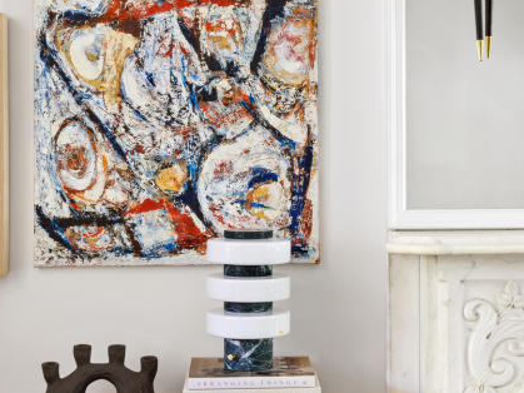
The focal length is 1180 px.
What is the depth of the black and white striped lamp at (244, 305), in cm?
244.7
